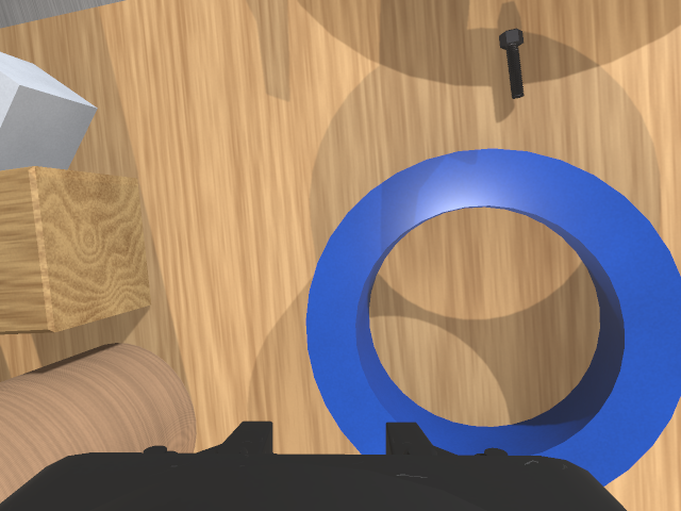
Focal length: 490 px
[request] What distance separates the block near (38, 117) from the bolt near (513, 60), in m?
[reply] 0.164 m
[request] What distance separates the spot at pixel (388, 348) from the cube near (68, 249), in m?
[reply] 0.112 m
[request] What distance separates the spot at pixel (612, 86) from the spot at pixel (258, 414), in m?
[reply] 0.168 m
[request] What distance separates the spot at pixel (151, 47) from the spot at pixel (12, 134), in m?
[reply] 0.059 m
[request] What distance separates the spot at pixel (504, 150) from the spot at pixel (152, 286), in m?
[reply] 0.141 m
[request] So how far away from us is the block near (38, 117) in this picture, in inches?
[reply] Around 6.8 in.
